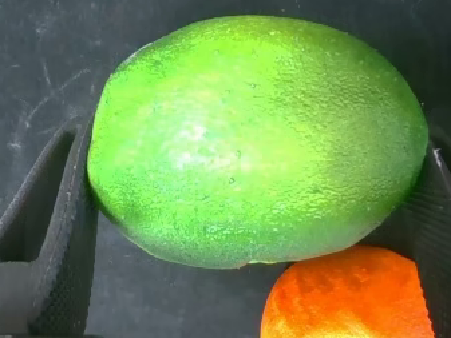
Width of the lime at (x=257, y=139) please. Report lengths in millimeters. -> Roughly 54 mm.
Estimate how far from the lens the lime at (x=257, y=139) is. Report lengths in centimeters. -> 8.4 cm, roughly.
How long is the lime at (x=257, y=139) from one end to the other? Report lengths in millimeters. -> It's 77 mm long.
